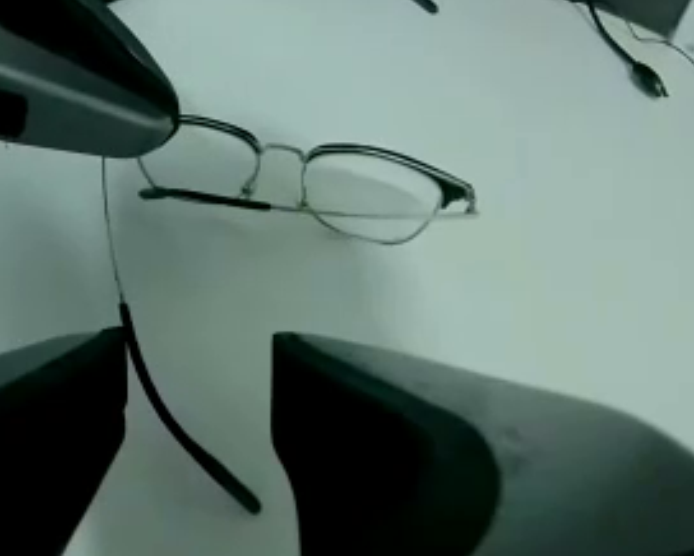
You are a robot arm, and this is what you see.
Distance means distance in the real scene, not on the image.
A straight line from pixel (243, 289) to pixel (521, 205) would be 15.0 cm long.
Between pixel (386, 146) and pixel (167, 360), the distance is 16.6 cm.
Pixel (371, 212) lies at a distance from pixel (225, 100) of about 13.4 cm.
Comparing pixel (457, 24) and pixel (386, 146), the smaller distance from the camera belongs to pixel (386, 146).
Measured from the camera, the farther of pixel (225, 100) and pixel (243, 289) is pixel (225, 100).
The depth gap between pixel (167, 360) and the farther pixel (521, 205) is 6.2 cm.
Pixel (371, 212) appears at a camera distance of 20.1 cm.
